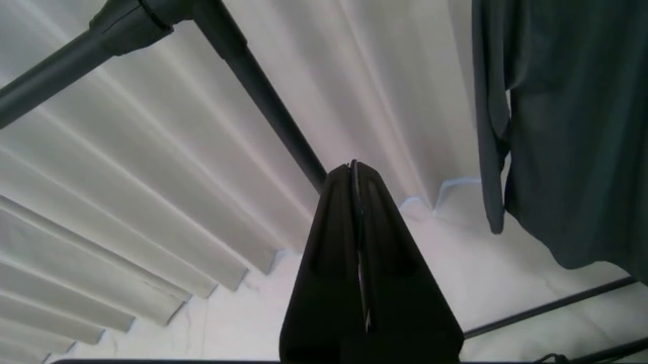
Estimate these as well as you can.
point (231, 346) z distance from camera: 1307 mm.
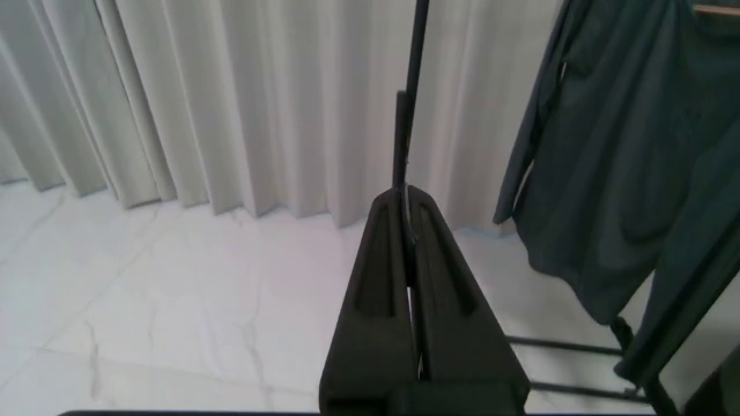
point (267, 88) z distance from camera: 1361 mm.
